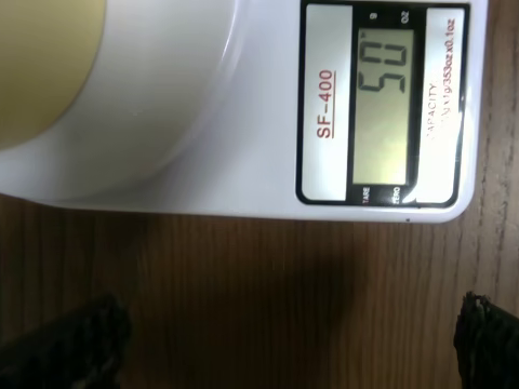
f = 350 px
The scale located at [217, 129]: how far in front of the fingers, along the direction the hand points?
Estimated 1.8 in.
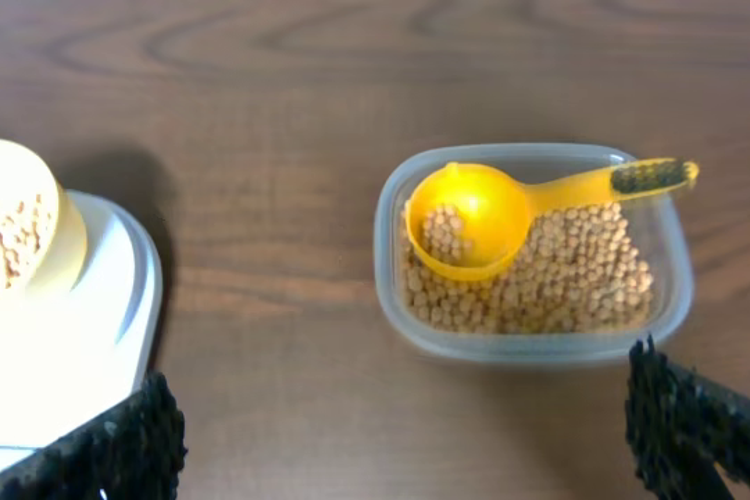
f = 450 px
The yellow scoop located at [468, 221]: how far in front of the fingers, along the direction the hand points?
Estimated 6.7 in.
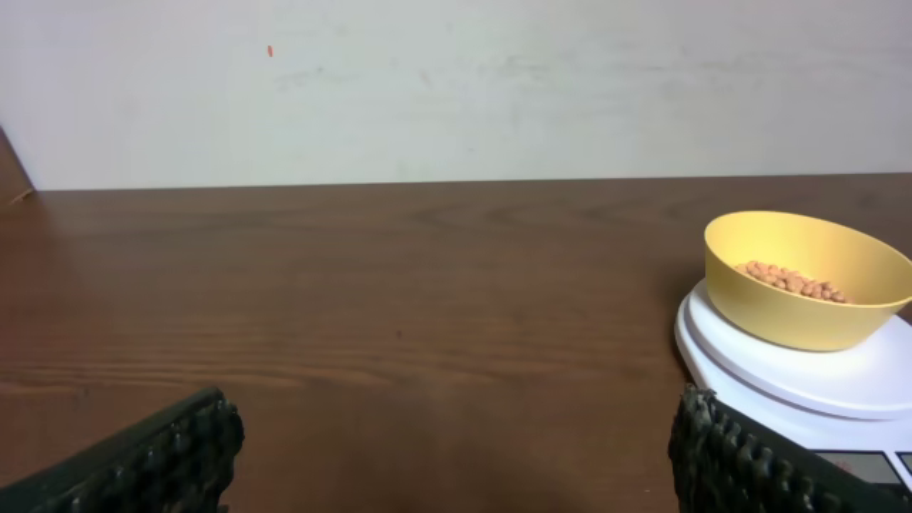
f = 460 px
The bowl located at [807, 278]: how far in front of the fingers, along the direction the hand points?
Estimated 8.7 in.
